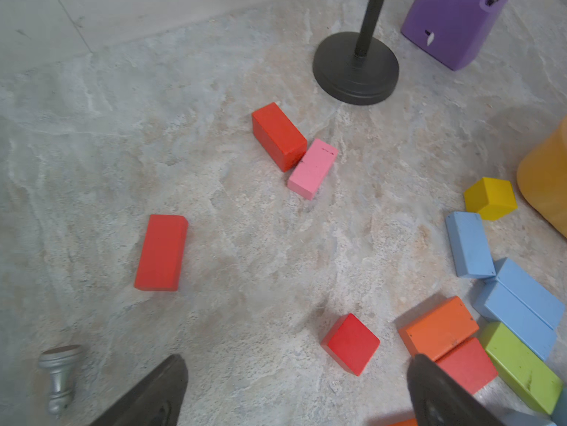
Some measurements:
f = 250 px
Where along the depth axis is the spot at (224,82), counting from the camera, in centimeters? I'd estimate 30.3 cm.
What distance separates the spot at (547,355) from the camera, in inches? The depth is 7.1 in.
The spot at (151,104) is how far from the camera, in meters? Around 0.286 m.
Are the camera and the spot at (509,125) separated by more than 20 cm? yep
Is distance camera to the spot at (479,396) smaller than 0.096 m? nope
